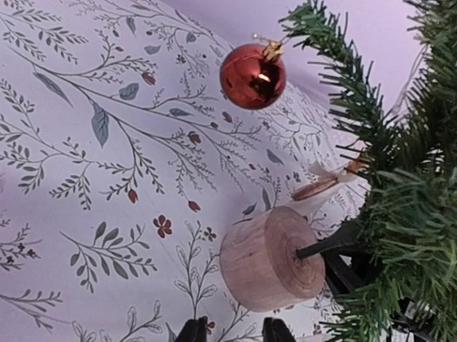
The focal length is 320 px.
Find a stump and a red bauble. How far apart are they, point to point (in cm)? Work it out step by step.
Stump: pixel (270, 259), depth ≈ 22.5 cm
Red bauble: pixel (253, 76), depth ≈ 19.3 cm
Offset in the image plane ≈ 12.4 cm
Depth offset = 22.5 - 19.3 = 3.2 cm
Total distance = √(offset in the image plane² + depth offset²) = √(12.4² + 3.2²) = 12.8 cm
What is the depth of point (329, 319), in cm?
31.9
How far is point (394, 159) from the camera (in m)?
0.19
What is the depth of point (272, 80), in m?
0.20
